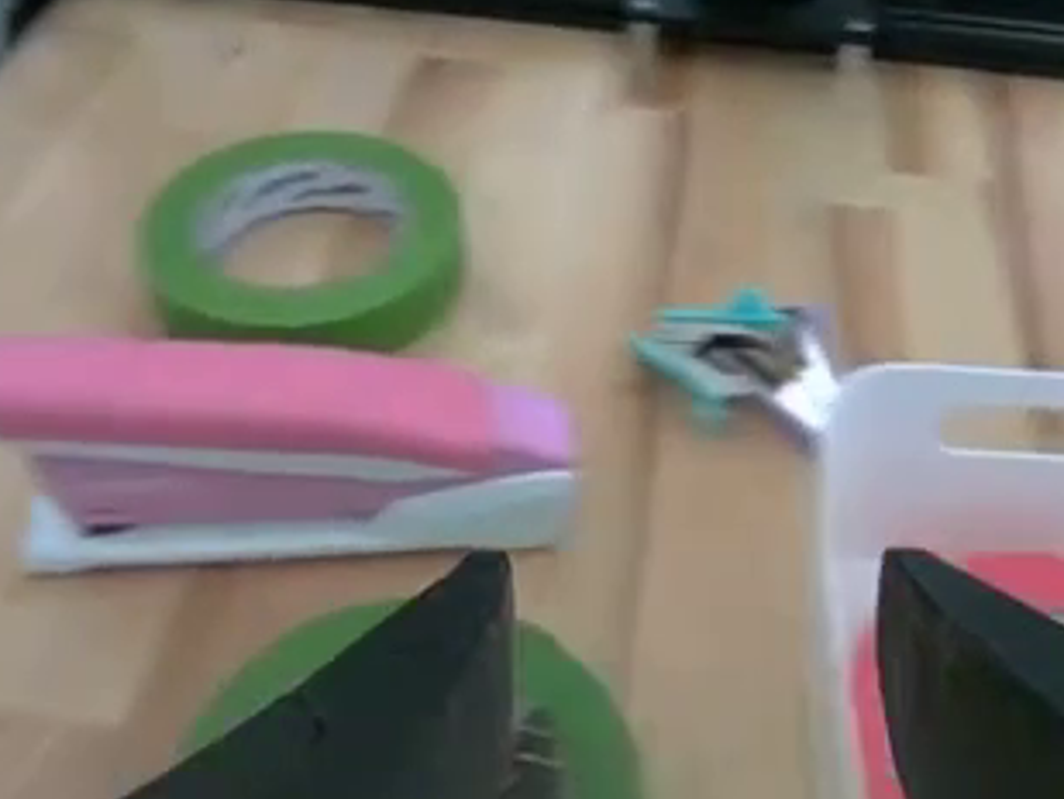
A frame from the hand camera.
Suppose a radar at the camera lens pinged once. Would the echo off the green tape roll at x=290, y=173 arrive after the echo off the pink stapler? yes
Dragging both straight at the camera, does the pink stapler reach it before the green tape roll? yes
Reading the photo as a north-up map, which of the pink stapler or the green tape roll would you reach first when walking in from its southern edge? the pink stapler
Measured horizontally, which side edge of the photo is a longer distance from the pink stapler: left or right? right
